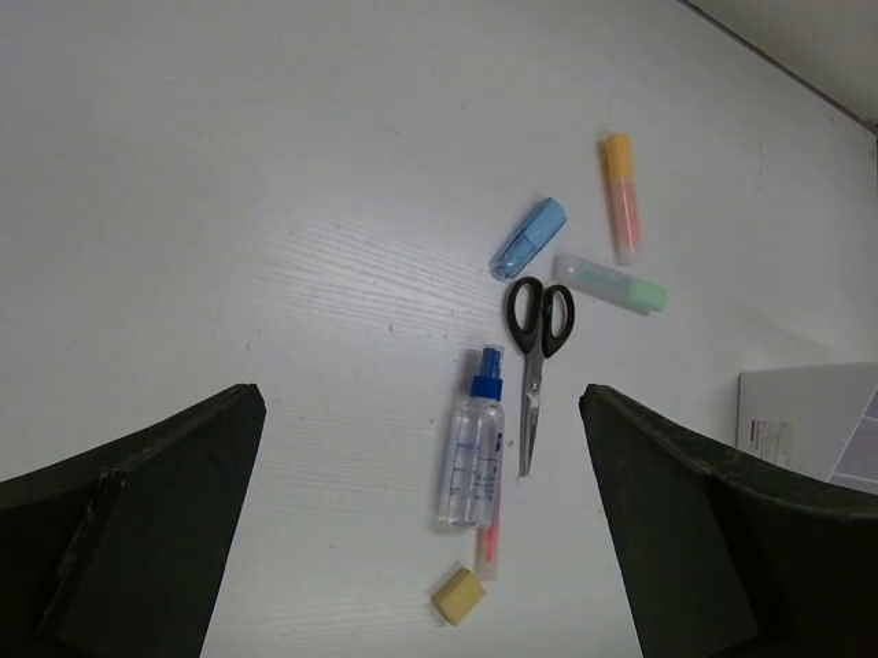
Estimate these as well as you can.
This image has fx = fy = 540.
> Does the end effector need a leftward or rightward shift to align with the black-handled scissors?
right
> For alignment with the orange marker near (x=620, y=161), what lateral step should the arm take?
That's 0.167 meters to the right.
> What's the forward offset of the orange marker near (x=620, y=161) from the fingertips along the tool axis?
About 0.344 meters.
> What's the along-axis gap between the gripper tips and the black-handled scissors?
Roughly 0.188 meters ahead of the tips.
